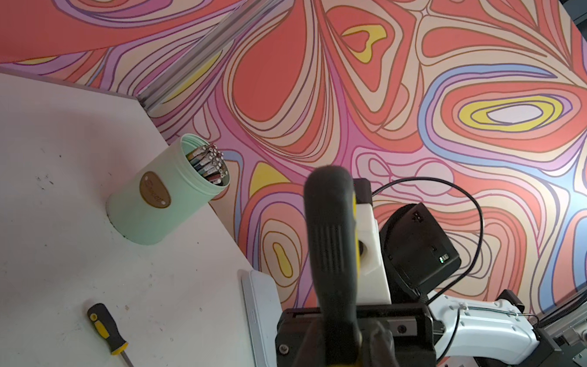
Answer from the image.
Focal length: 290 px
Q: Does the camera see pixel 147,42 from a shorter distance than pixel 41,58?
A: nope
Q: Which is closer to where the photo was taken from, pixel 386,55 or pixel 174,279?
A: Pixel 174,279 is nearer.
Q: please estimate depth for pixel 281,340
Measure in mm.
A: It's 191 mm away.
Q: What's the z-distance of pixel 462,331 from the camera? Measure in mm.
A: The camera is 323 mm from pixel 462,331.
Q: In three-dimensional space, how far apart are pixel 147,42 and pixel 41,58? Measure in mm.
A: About 175 mm apart.
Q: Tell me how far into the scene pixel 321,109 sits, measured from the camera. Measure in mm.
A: The depth is 723 mm.
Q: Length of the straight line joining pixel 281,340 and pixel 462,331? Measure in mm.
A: My estimate is 257 mm.
